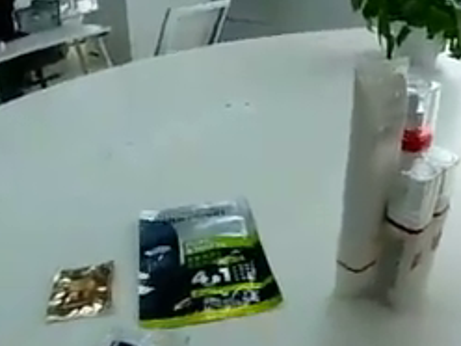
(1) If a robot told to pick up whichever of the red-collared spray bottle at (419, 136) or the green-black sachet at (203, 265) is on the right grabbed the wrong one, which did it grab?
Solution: the green-black sachet
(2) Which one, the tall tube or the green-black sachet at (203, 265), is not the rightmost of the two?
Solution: the green-black sachet
